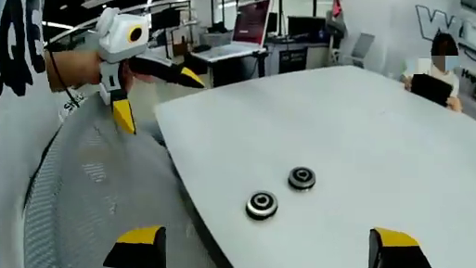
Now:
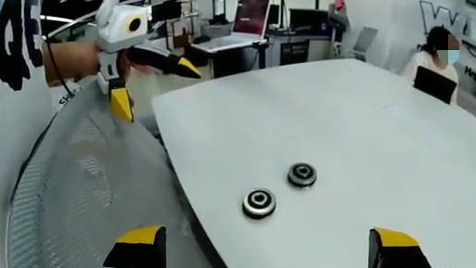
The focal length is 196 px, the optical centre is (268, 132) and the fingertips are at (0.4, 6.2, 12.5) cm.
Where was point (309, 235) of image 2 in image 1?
[310, 234]
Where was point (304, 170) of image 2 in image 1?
[304, 173]
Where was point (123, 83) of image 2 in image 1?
[125, 95]
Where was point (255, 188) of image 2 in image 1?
[257, 191]
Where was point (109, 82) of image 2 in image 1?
[111, 94]
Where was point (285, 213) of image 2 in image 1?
[286, 215]
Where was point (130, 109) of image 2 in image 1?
[132, 122]
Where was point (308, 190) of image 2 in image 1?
[308, 192]
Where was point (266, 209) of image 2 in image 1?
[268, 211]
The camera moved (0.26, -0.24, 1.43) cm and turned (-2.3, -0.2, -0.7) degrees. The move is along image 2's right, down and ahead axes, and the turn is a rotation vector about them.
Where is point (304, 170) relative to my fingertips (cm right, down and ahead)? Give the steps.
Match in image 1: (304, 173)
Lens distortion: small
Without the rotation = (304, 173) rotated by (2.3, 0.2, 0.7) degrees = (304, 165)
Shift in y = 165 - 170 = -5 px, too small to triangulate
Depth ≈ 28.9 cm
Right of the camera ≈ 5.5 cm
Down from the camera ≈ 5.7 cm
Offset = (right, down, depth) - fingertips = (5.5, 5.7, 28.9) - (0.4, 6.2, 12.5) = (5.1, -0.5, 16.4) cm
Between the fingers? no
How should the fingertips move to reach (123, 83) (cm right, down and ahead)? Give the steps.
Match in image 1: (125, 95)
Lens distortion: too large to triangulate
Depth ≈ 20.9 cm
Right of the camera ≈ -19.8 cm
Down from the camera ≈ -6.7 cm
Offset = (right, down, depth) - fingertips = (-19.8, -6.7, 20.9) - (0.4, 6.2, 12.5) = (-20.2, -12.9, 8.4) cm
Between the fingers? no
